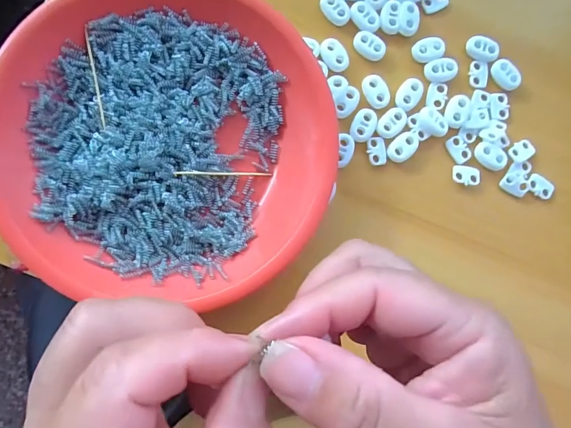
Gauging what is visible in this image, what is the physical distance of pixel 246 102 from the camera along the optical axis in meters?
0.243

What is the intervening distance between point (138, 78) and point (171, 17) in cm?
4.2

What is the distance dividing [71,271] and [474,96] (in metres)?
0.274

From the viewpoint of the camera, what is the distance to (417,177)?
0.258m

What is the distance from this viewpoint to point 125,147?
0.230 metres

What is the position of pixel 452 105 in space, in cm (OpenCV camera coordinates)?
(11.1, -7.2, 26.0)

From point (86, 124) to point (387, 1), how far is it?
209mm

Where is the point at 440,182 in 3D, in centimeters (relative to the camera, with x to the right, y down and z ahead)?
(10.3, -2.1, 25.9)

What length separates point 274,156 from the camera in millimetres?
249

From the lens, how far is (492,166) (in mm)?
260

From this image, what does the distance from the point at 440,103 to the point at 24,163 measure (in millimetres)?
258

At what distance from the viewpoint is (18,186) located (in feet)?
0.709

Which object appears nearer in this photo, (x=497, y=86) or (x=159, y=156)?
(x=159, y=156)

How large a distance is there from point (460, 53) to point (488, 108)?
4.3 cm

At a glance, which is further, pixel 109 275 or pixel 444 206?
pixel 444 206

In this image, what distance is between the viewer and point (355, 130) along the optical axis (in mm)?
253

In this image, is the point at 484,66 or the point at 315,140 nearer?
the point at 315,140

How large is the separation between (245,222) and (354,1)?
0.536 feet

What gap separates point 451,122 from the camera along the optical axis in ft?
0.848

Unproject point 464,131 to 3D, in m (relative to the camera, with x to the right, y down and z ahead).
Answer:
(0.120, -0.055, 0.262)

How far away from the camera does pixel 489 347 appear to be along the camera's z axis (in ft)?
0.377
